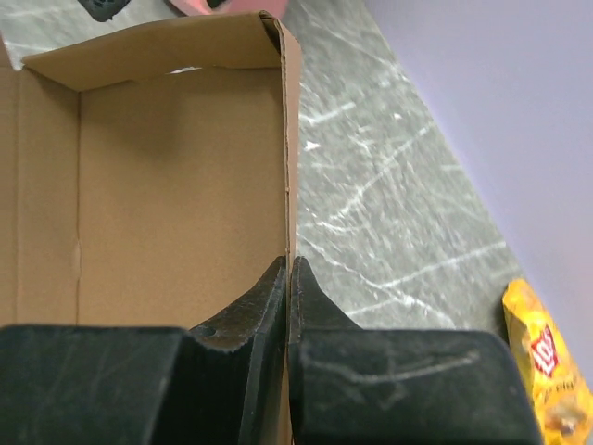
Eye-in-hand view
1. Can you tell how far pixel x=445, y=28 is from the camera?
About 583mm.
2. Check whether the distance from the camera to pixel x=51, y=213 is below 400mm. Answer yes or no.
Yes.
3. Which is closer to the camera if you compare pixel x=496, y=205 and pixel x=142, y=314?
Looks like pixel x=142, y=314.
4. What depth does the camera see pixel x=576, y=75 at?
Somewhere near 482mm.
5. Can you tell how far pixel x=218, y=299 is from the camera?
Its depth is about 172mm.
